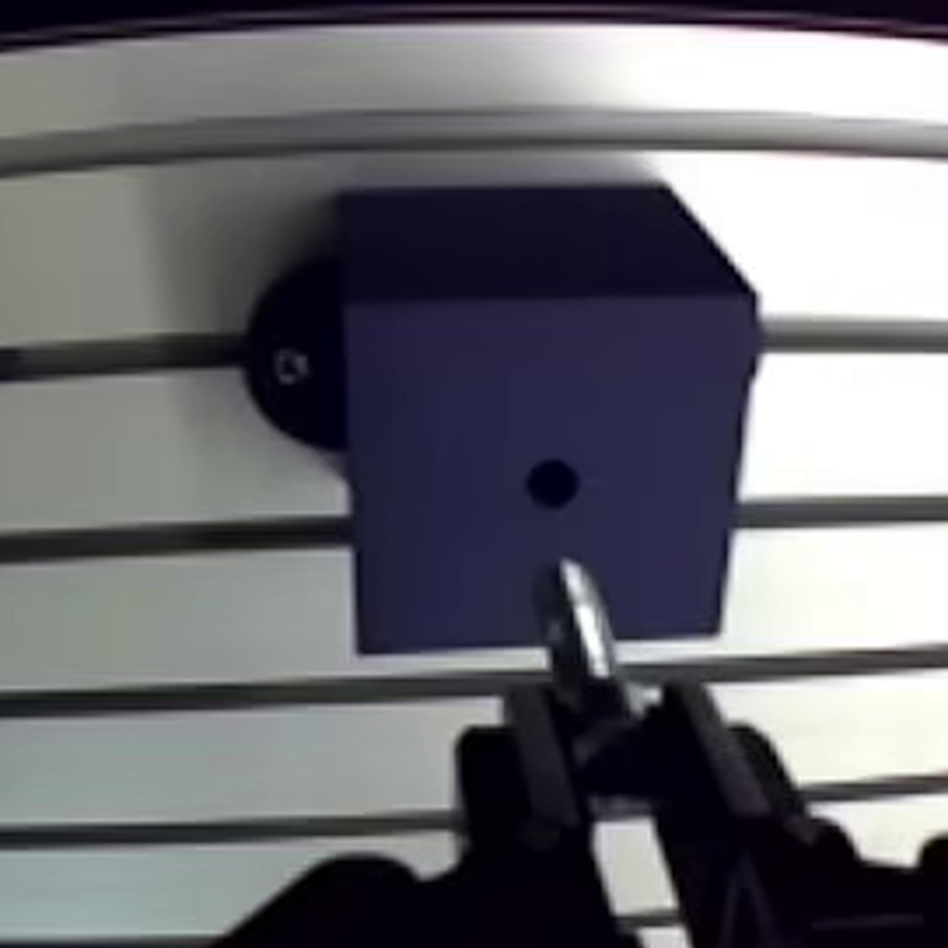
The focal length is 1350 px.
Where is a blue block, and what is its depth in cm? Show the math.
Pixel: (470, 337)
Opposite edges: (346, 422), (741, 409)
Span in pixels = √((741 − 346)² + (422 − 409)²) = 395 px
True span ≈ 7.3 cm
Depth = focal length × true span / span in pixels = 1350 × 7.3 / 395 = 24.9 cm
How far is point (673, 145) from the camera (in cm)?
28.3
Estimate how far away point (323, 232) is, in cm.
28.9
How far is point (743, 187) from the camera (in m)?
0.285
